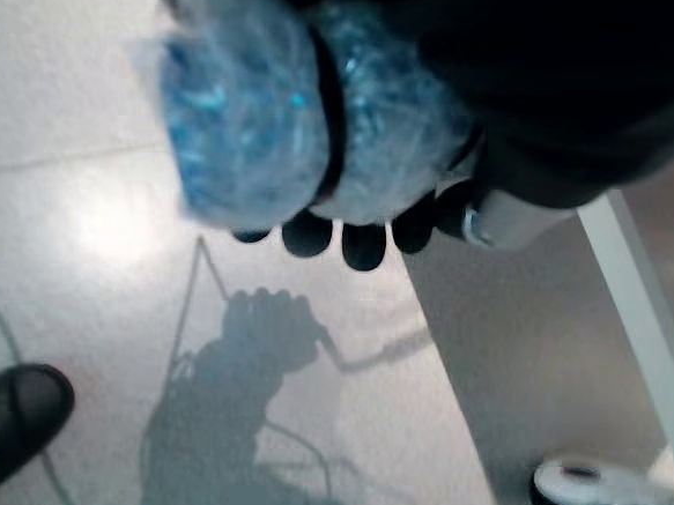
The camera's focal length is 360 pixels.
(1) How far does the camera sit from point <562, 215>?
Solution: 8.5 centimetres.
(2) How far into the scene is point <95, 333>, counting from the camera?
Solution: 33.3 centimetres.
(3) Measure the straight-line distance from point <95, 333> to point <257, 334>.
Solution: 14.3 centimetres.
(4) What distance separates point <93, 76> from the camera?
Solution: 39.6 centimetres.
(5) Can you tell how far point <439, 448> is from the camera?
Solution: 40.6 centimetres.
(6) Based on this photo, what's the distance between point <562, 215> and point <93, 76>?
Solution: 47.4 centimetres.
